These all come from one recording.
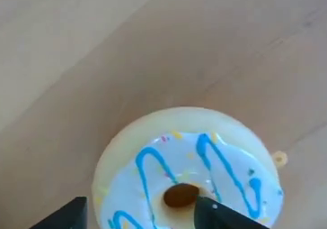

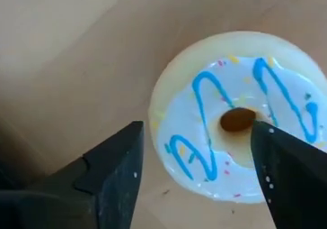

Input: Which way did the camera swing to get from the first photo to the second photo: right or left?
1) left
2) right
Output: 1
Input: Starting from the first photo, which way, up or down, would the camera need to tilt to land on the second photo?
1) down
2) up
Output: 1
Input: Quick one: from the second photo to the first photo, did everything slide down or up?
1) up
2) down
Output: 2
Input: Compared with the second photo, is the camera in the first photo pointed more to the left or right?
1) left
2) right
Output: 2
